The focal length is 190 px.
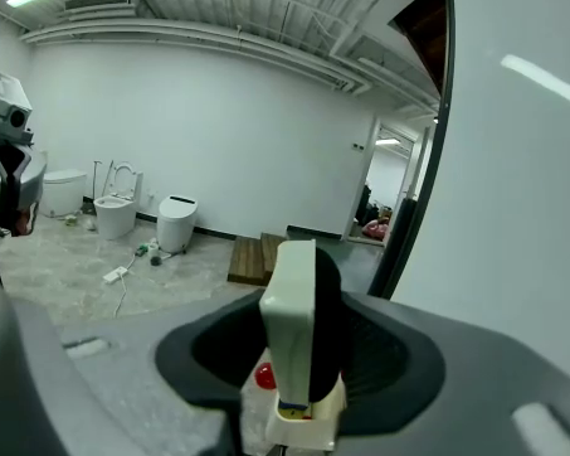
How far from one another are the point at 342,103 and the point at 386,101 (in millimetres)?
814

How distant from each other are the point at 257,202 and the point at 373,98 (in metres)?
2.36

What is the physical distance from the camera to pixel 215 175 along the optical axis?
2.38 m

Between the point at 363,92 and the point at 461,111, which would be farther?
the point at 363,92

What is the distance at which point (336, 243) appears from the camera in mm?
2810

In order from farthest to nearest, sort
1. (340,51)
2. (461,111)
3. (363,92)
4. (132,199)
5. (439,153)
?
(363,92) > (132,199) > (340,51) > (439,153) > (461,111)

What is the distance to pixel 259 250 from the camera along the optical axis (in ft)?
8.06

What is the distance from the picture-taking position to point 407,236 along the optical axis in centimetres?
19.4

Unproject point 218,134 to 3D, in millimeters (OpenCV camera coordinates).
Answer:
(-880, -1178, 2203)

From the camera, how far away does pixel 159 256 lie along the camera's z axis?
5.754 ft

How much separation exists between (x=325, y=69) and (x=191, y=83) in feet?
5.66

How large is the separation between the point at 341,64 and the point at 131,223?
318.8 centimetres

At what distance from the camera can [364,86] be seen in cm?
189.4

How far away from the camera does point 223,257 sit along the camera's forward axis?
2.22 m

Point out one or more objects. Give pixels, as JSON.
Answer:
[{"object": "whiteboard", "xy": [551, 192]}, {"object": "eraser", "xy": [298, 324]}, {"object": "cream tray", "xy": [305, 428]}]

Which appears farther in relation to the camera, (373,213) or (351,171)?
(373,213)

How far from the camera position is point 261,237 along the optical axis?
268.8 centimetres

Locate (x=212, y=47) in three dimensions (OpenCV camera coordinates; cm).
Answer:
(-98.1, -220.1, 168.3)
